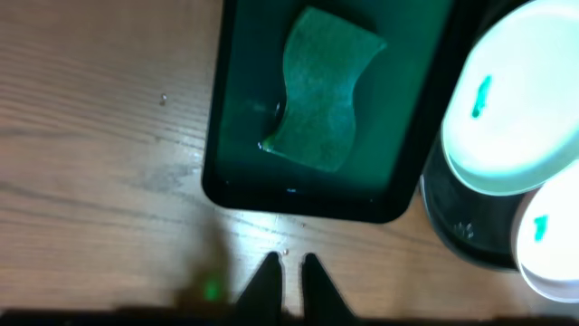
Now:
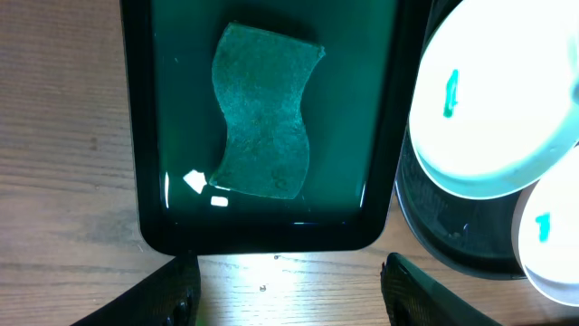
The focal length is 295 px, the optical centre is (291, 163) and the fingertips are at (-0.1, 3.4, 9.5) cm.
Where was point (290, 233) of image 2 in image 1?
[324, 203]
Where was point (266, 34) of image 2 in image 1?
[340, 21]
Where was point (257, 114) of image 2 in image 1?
[318, 92]
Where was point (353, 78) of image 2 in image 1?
[400, 71]
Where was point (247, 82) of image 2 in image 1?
[315, 62]
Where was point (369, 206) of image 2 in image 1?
[396, 188]
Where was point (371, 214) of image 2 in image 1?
[396, 195]
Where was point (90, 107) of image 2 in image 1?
[165, 65]
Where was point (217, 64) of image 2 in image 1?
[292, 43]
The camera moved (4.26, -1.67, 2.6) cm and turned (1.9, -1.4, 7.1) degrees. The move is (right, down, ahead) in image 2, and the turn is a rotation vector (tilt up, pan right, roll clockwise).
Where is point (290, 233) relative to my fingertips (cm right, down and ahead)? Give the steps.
In image 1: (324, 203)
Lens distortion: small
Without the rotation = (324, 203) rotated by (-1.9, 1.4, -7.1) degrees = (337, 208)
Disparity in x = 337 − 290 = 47 px
Pixels from centre = 337 − 291 = 46 px
Depth = (focal length × move right − pixels from centre × move ahead) ÷ disparity = (295 × 4.26 − 46 × 2.6) ÷ 47 = (1256.7 − 119.6) ÷ 47 = 1137.1 ÷ 47 = 24.2 cm
Right of the camera = (x − centre x) × depth ÷ focal length = (290 − 291) × 24.2 ÷ 295 = -0.1 cm
Down from the camera = (y − centre y) × depth ÷ focal length = (233 − 163) × 24.2 ÷ 295 = 5.7 cm
Offset = (right, down, depth) − fingertips = (-0.1, 5.7, 24.2) − (-0.1, 3.4, 9.5) = (0.0, 2.3, 14.7) cm
Between the fingers? no
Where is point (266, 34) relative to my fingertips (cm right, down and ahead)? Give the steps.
In image 1: (340, 21)
Lens distortion: small
Without the rotation = (340, 21) rotated by (-1.9, 1.4, -7.1) degrees = (329, 27)
Disparity in x = 329 − 266 = 63 px
Pixels from centre = 329 − 291 = 38 px
Depth = (focal length × move right − pixels from centre × move ahead) ÷ disparity = (295 × 4.26 − 38 × 2.6) ÷ 63 = (1256.7 − 98.8) ÷ 63 = 1157.9 ÷ 63 = 18.4 cm
Right of the camera = (x − centre x) × depth ÷ focal length = (266 − 291) × 18.4 ÷ 295 = -1.6 cm
Down from the camera = (y − centre y) × depth ÷ focal length = (34 − 163) × 18.4 ÷ 295 = -8.0 cm
Offset = (right, down, depth) − fingertips = (-1.6, -8.0, 18.4) − (-0.1, 3.4, 9.5) = (-1.5, -11.4, 8.9) cm
Between the fingers? no
